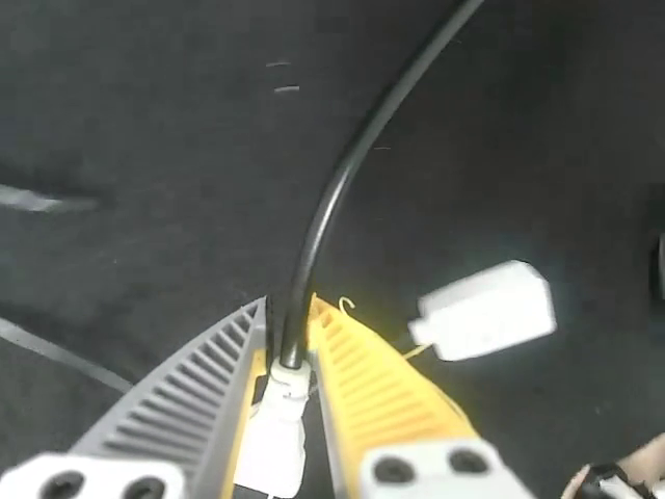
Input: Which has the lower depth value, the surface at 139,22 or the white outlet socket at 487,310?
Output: the surface at 139,22
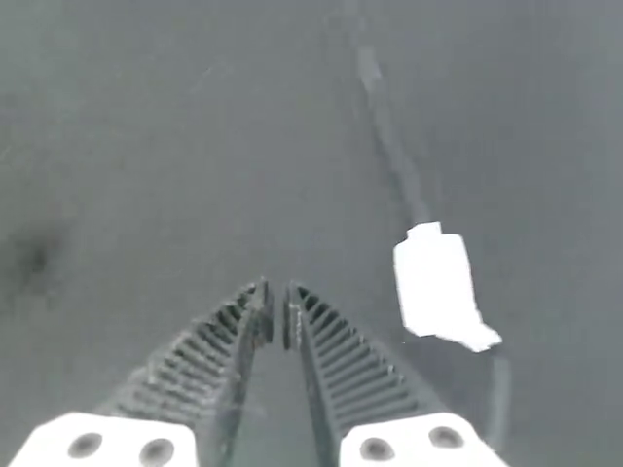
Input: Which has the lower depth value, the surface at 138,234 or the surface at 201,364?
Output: the surface at 201,364
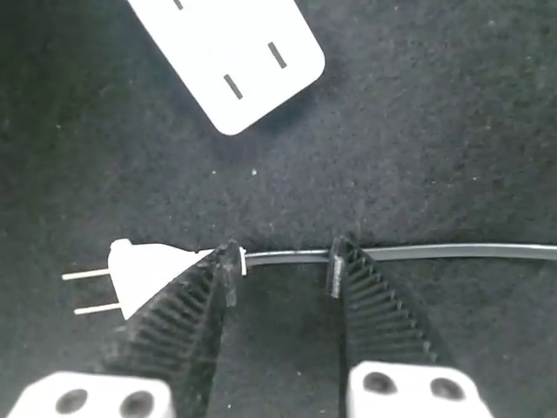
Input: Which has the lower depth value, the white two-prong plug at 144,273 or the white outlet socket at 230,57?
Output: the white outlet socket
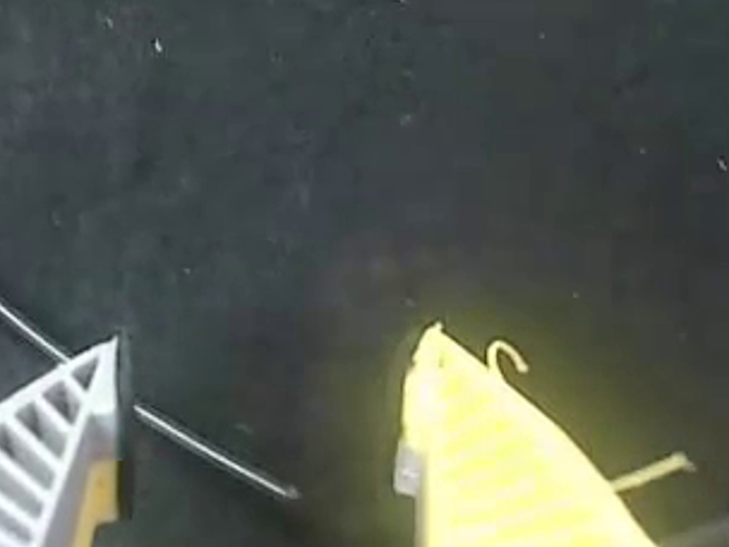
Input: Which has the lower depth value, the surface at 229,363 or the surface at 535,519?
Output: the surface at 535,519
